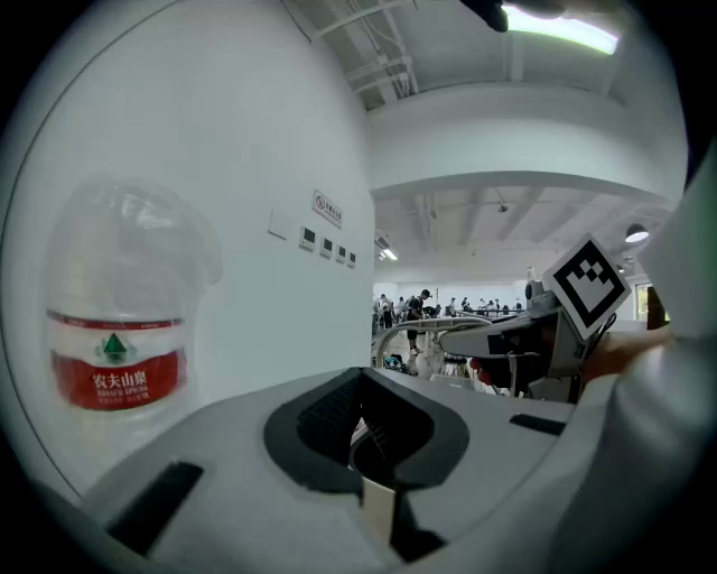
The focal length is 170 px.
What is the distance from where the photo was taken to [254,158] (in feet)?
1.481

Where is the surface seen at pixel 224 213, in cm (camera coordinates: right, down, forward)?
(-38.4, -20.9, 39.2)

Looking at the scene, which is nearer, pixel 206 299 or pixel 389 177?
pixel 206 299

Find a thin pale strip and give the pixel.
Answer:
(375, 512)

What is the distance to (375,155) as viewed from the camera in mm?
1392

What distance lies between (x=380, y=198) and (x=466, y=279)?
4766mm

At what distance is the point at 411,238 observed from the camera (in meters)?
5.065

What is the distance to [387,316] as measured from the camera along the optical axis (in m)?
5.202

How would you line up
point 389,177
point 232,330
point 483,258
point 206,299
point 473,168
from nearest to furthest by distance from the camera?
1. point 206,299
2. point 232,330
3. point 473,168
4. point 389,177
5. point 483,258

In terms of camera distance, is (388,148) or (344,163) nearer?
(344,163)

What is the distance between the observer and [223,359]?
0.383 metres

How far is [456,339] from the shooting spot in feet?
0.546

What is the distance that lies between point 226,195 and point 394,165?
1.396 m

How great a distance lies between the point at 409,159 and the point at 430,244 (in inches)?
173.36

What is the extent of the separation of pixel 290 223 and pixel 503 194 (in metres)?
3.616

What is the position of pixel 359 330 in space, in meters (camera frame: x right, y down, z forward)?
(0.010, 0.306, 1.141)

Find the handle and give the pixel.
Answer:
(404, 326)

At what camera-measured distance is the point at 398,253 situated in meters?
5.360

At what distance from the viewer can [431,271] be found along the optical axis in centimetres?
526.3
